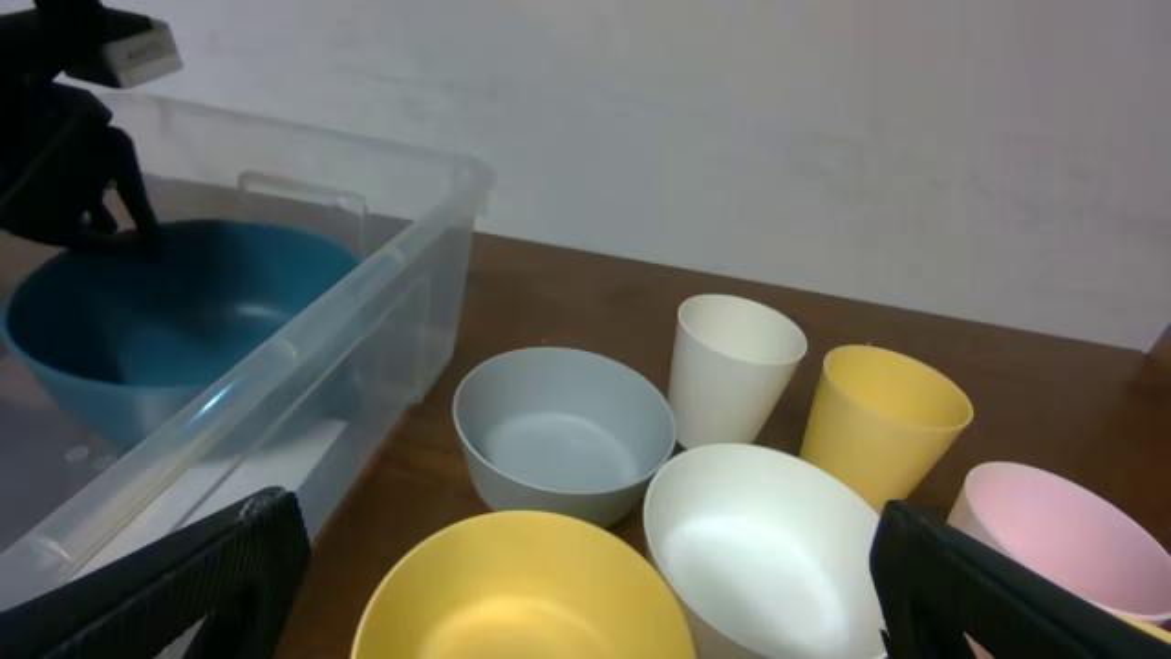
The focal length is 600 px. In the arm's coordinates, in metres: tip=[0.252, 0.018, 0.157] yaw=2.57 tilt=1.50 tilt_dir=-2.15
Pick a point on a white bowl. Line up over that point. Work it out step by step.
White bowl: at (762, 528)
Where the gripper would land: below the picture
Offset right in the picture ≈ 0.113 m
Offset up in the picture ≈ 0.161 m
Picture right, in the arm's axes = (cos(yaw), sin(yaw)) = (cos(2.57), sin(2.57)) = (-0.841, 0.541)
Picture up, in the arm's axes = (-sin(yaw), cos(yaw)) = (-0.541, -0.841)
Move = offset right * picture right + offset up * picture up = 0.113 * (-0.841, 0.541) + 0.161 * (-0.541, -0.841) = (-0.182, -0.074) m
Target = tip + move = (0.252, 0.018) + (-0.182, -0.074) = (0.070, -0.056) m
Distance to move = sqrt((-0.182)^2 + (-0.074)^2) = 0.196 m
Lined up to begin with (within 0.02 m)? 0.196 >= 0.02, so no
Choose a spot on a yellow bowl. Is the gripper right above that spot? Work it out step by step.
Yellow bowl: at (522, 586)
Where the gripper would land: below the picture
Offset right in the picture ≈ -0.012 m
Offset up in the picture ≈ 0.108 m
Picture right, in the arm's axes = (cos(yaw), sin(yaw)) = (cos(2.57), sin(2.57)) = (-0.841, 0.541)
Picture up, in the arm's axes = (-sin(yaw), cos(yaw)) = (-0.541, -0.841)
Move = offset right * picture right + offset up * picture up = -0.012 * (-0.841, 0.541) + 0.108 * (-0.541, -0.841) = (-0.048, -0.097) m
Target = tip + move = (0.252, 0.018) + (-0.048, -0.097) = (0.204, -0.079) m
Distance to move = sqrt((-0.048)^2 + (-0.097)^2) = 0.108 m
Lined up (within 0.02 m)? 0.108 >= 0.02, so no
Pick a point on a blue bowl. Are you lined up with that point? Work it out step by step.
Blue bowl: at (128, 328)
Where the gripper would land: below the picture
Offset right in the picture ≈ -0.254 m
Offset up in the picture ≈ 0.230 m
Picture right, in the arm's axes = (cos(yaw), sin(yaw)) = (cos(2.57), sin(2.57)) = (-0.841, 0.541)
Picture up, in the arm's axes = (-sin(yaw), cos(yaw)) = (-0.541, -0.841)
Move = offset right * picture right + offset up * picture up = -0.254 * (-0.841, 0.541) + 0.230 * (-0.541, -0.841) = (0.089, -0.331) m
Target = tip + move = (0.252, 0.018) + (0.089, -0.331) = (0.341, -0.313) m
Distance to move = sqrt(0.089^2 + (-0.331)^2) = 0.343 m
Lined up (within 0.02 m)? 0.343 >= 0.02, so no
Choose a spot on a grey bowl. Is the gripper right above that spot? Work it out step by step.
Grey bowl: at (562, 418)
Where the gripper would land: below the picture
Offset right in the picture ≈ 0.003 m
Offset up in the picture ≈ 0.238 m
Picture right, in the arm's axes = (cos(yaw), sin(yaw)) = (cos(2.57), sin(2.57)) = (-0.841, 0.541)
Picture up, in the arm's axes = (-sin(yaw), cos(yaw)) = (-0.541, -0.841)
Move = offset right * picture right + offset up * picture up = 0.003 * (-0.841, 0.541) + 0.238 * (-0.541, -0.841) = (-0.131, -0.199) m
Target = tip + move = (0.252, 0.018) + (-0.131, -0.199) = (0.121, -0.181) m
Distance to move = sqrt((-0.131)^2 + (-0.199)^2) = 0.238 m
Lined up (within 0.02 m)? 0.238 >= 0.02, so no
